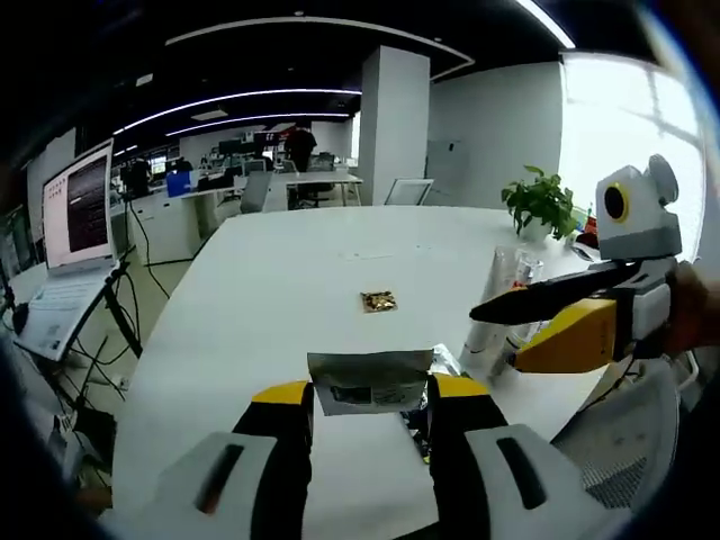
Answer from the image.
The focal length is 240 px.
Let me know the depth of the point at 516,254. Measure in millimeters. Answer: about 247 millimeters
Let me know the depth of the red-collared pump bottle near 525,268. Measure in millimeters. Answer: about 263 millimeters
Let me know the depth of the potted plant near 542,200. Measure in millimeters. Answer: about 766 millimeters
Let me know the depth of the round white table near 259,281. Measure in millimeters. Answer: about 508 millimeters
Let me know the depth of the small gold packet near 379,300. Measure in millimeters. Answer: about 464 millimeters
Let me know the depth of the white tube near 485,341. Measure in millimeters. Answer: about 288 millimeters
